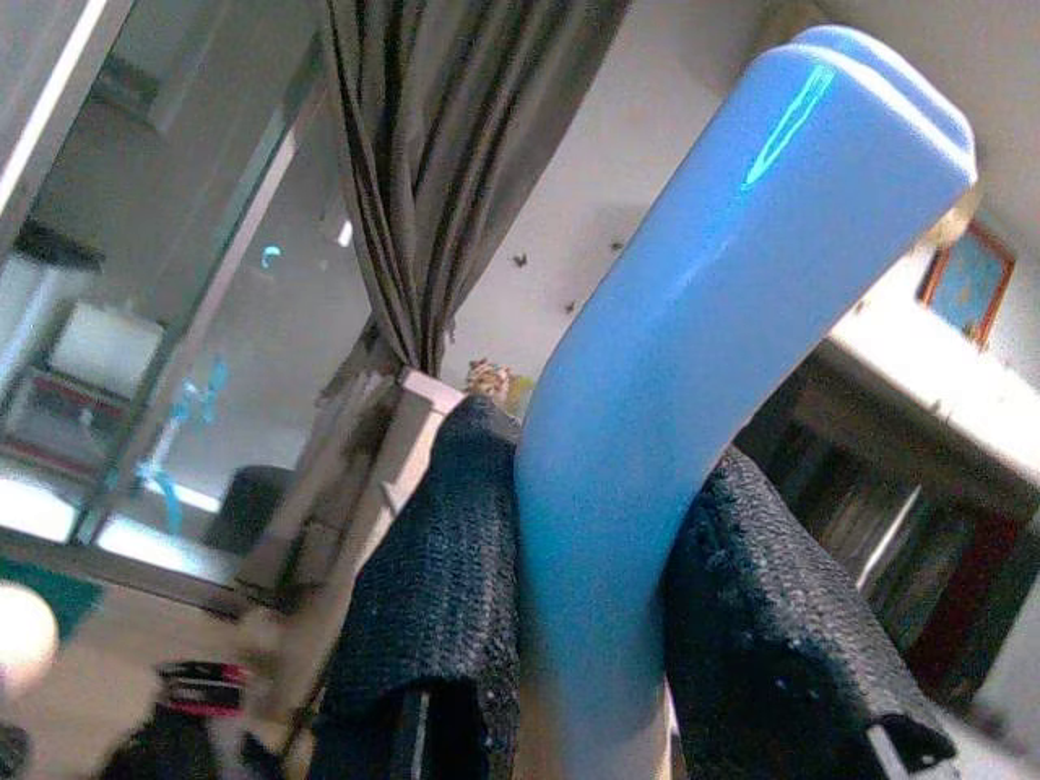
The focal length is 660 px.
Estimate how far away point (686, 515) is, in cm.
7.0
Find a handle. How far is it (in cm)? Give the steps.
Location: (683, 374)
Edges: (536, 691), (882, 46)
Apparent span = sqrt((882 - 536)^2 + (691 - 46)^2) = 732 px
True span ≈ 7.9 cm
Distance = focal length * true span / apparent span = 660 * 7.9 / 732 = 7.1 cm
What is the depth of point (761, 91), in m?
0.07
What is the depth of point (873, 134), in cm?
6.3
